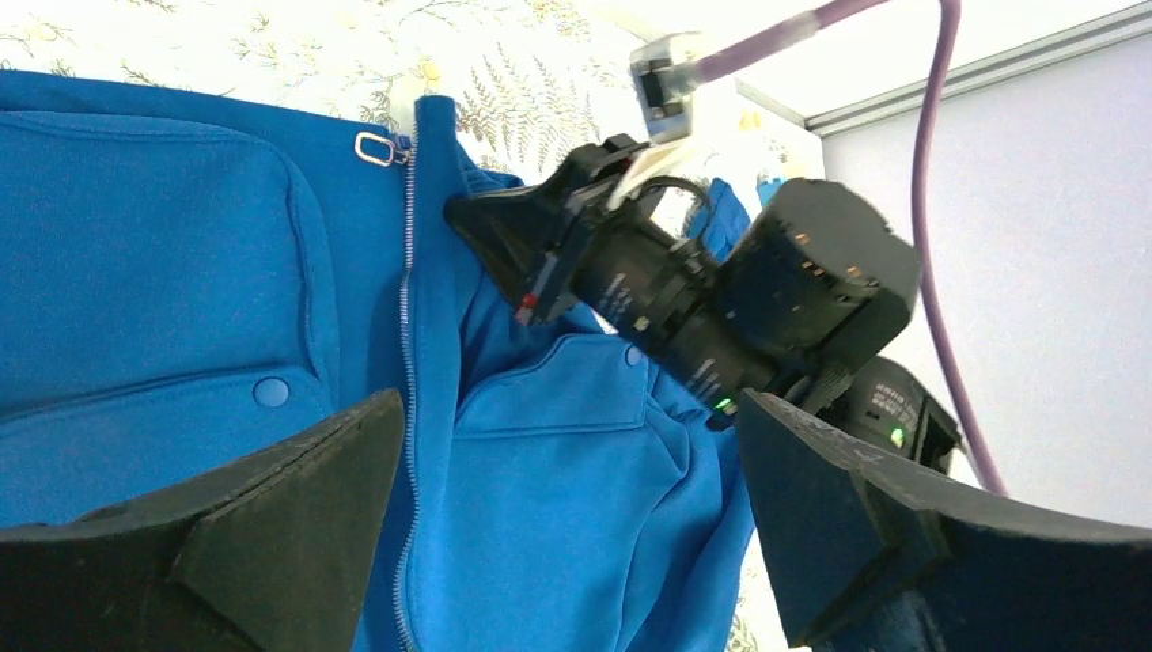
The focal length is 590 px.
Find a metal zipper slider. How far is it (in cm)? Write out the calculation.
Position in the image: (397, 155)
Edges: (353, 146), (409, 153)
Size in the image = √((409 - 353)² + (153 - 146)²) = 56 px
Actual size ≈ 3.2 cm
Depth = focal length · actual size / size in the image = 590 · 3.2 / 56 = 33.7 cm
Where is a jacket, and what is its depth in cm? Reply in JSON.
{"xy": [246, 281], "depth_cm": 27.9}
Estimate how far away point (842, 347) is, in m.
0.243
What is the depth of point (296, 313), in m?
0.296
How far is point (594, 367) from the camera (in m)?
0.423
